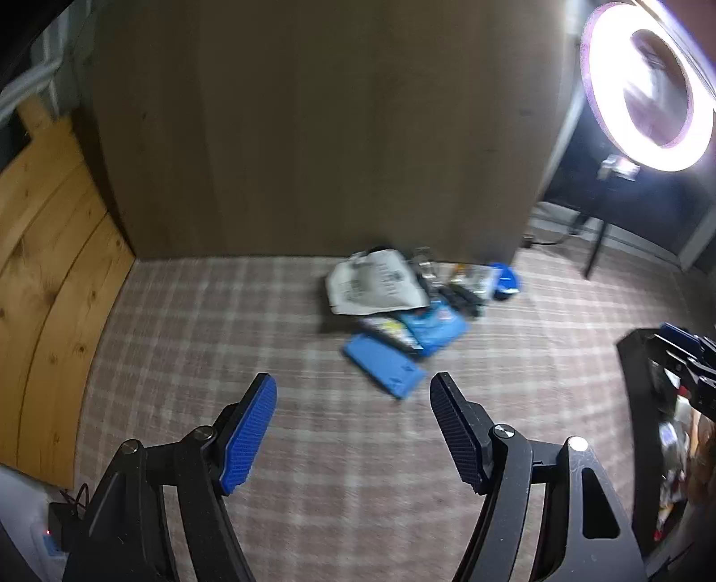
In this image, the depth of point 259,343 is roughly 26.6cm.
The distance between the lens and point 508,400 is 24.4cm.
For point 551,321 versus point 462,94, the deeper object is point 551,321.
